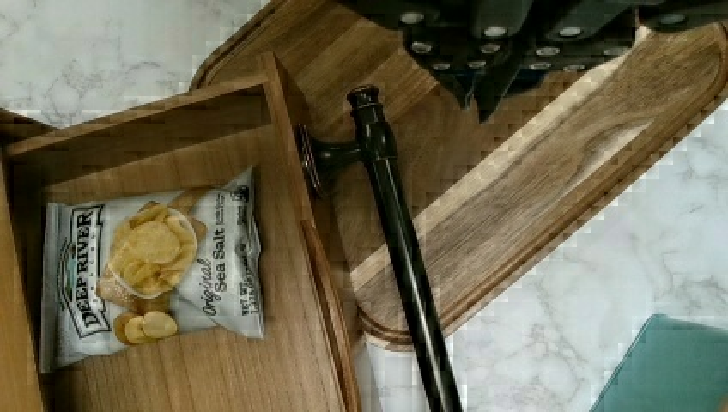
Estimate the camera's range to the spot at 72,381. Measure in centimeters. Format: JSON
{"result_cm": 42.9}
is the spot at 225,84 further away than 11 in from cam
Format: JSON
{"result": true}
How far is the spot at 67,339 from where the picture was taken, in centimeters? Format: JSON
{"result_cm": 39.9}
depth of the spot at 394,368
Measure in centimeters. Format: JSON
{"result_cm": 43.6}
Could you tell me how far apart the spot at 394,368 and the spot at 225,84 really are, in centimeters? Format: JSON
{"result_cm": 25.8}
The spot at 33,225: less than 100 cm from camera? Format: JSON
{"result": true}
